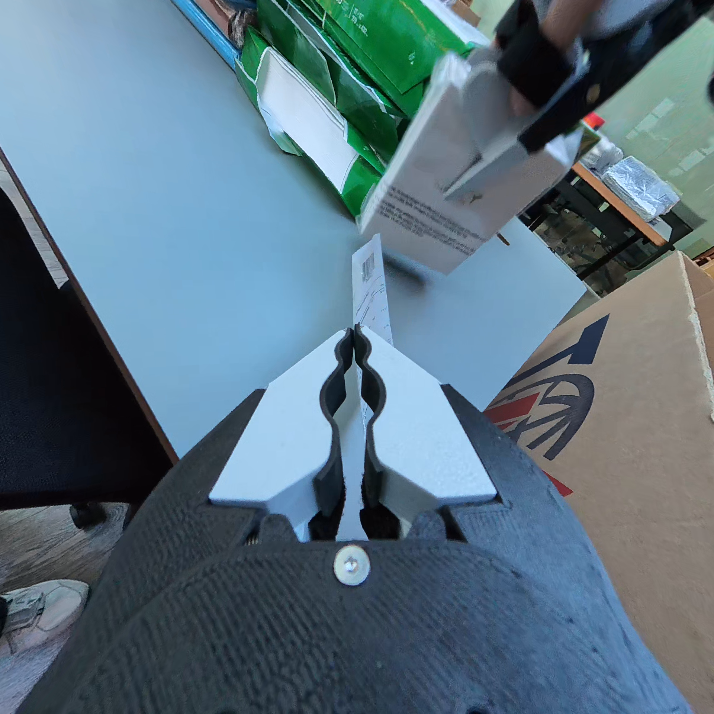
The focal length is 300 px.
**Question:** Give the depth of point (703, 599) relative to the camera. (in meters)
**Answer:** Approximately 0.15 m

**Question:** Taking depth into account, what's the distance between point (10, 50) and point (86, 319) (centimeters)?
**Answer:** Approximately 23 cm

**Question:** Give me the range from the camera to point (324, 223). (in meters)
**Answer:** Approximately 0.32 m

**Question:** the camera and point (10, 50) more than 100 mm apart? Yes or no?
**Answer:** Yes

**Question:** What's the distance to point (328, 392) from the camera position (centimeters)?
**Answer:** Approximately 10 cm

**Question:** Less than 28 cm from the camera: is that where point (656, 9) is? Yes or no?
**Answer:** Yes

